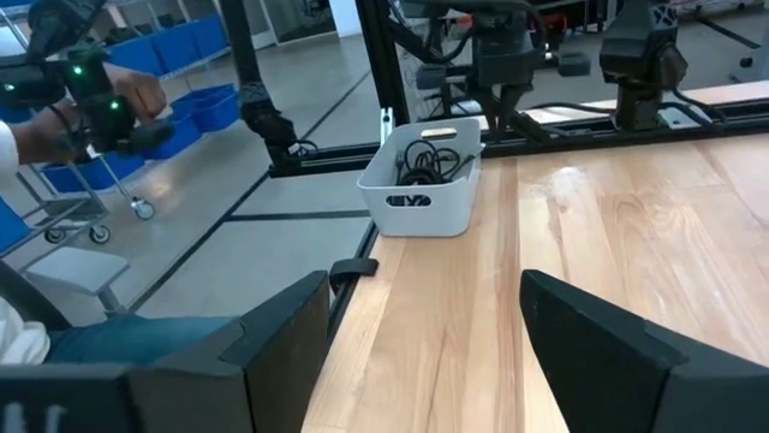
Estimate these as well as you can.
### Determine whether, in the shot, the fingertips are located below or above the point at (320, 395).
above

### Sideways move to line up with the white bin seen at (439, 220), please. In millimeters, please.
right: 55 mm

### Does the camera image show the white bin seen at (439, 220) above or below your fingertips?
above

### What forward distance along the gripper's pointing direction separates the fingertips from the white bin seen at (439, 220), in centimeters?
34.9 cm

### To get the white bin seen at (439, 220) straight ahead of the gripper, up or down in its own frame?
down

